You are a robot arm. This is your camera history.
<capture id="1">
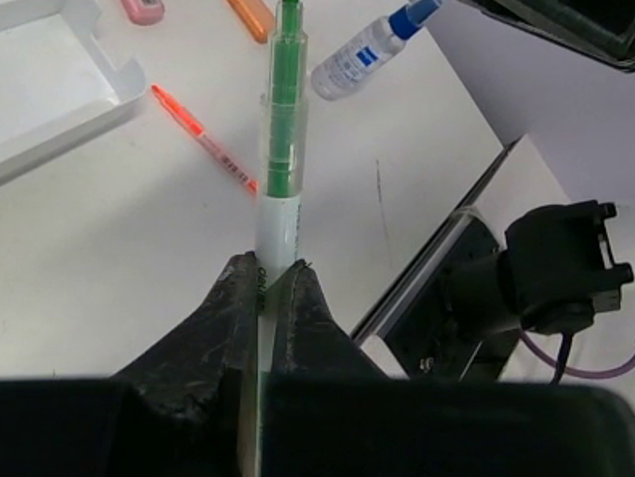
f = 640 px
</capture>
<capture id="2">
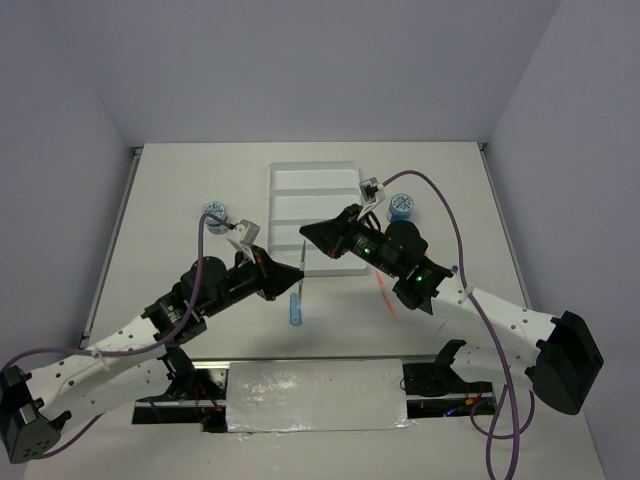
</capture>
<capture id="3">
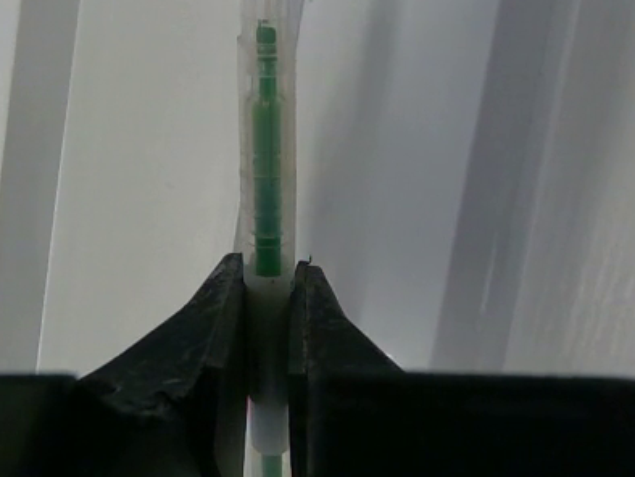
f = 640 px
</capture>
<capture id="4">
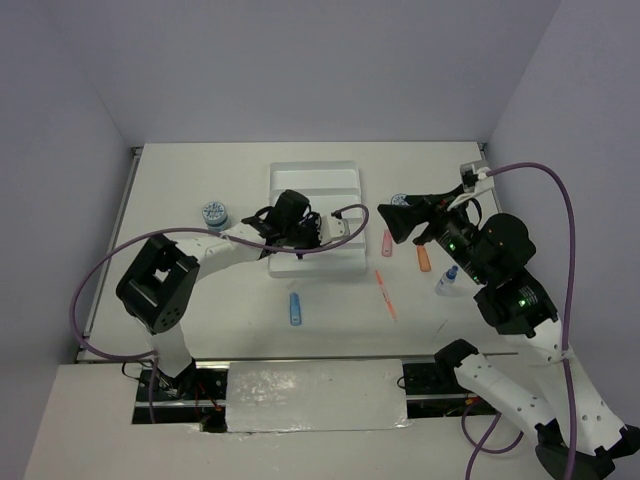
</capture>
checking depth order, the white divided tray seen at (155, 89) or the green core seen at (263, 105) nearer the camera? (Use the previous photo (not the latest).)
the green core
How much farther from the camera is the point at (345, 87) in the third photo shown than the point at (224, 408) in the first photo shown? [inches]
5.1 inches
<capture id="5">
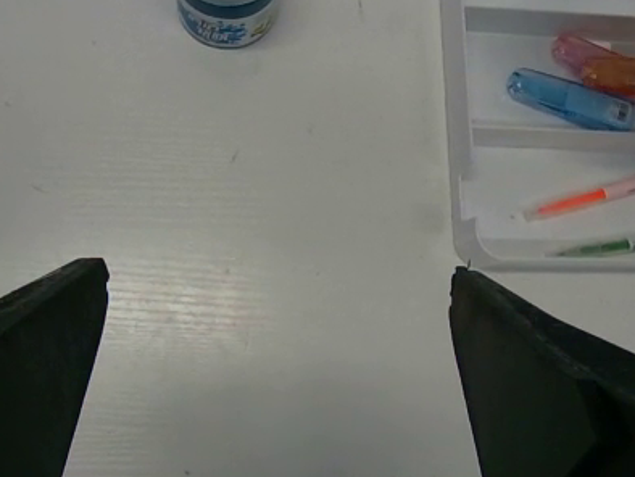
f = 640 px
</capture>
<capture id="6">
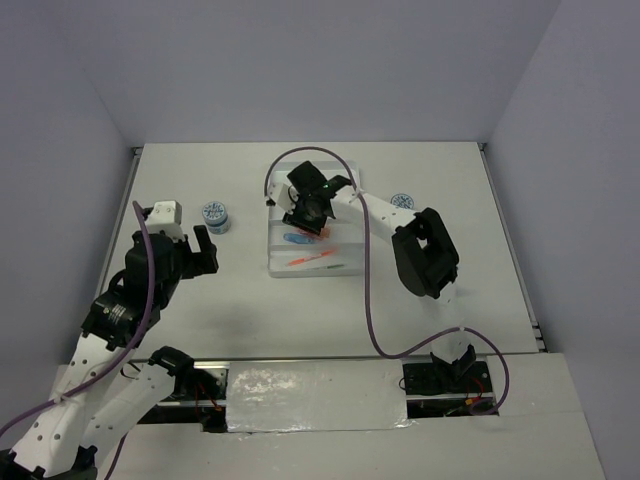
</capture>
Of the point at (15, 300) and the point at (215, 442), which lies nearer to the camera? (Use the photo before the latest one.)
the point at (15, 300)
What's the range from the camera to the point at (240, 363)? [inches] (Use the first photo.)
3.5 inches
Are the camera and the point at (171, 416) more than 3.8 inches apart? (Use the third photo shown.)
nope
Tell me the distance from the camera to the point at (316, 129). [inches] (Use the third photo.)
8.1 inches
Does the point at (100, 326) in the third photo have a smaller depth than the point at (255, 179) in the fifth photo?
yep
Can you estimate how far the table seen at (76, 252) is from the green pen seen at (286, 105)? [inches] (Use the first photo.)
10.6 inches
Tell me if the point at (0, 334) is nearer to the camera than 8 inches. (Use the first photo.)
nope
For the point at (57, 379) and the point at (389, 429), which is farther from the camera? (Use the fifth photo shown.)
the point at (389, 429)
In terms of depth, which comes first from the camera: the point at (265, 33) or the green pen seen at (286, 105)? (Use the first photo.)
the green pen seen at (286, 105)
